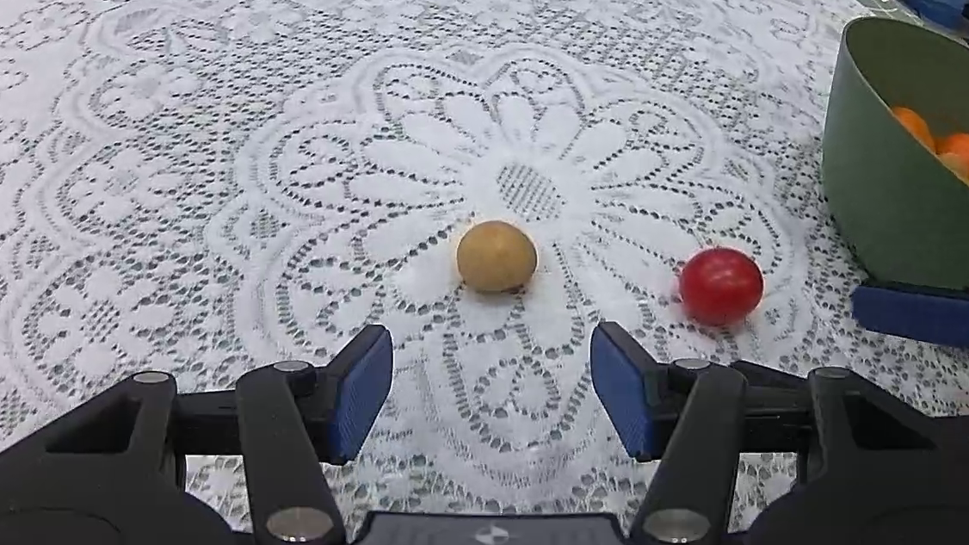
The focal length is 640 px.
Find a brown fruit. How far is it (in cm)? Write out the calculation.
Location: (496, 257)
Edge pixels: (454, 257), (538, 257)
Size in pixels = 538 - 454 = 84 px
Real size: about 2.9 cm
Distance = focal length * real size / size in pixels = 640 * 2.9 / 84 = 22.1 cm
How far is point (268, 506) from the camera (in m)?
0.064
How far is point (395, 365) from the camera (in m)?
0.201
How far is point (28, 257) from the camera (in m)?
0.202
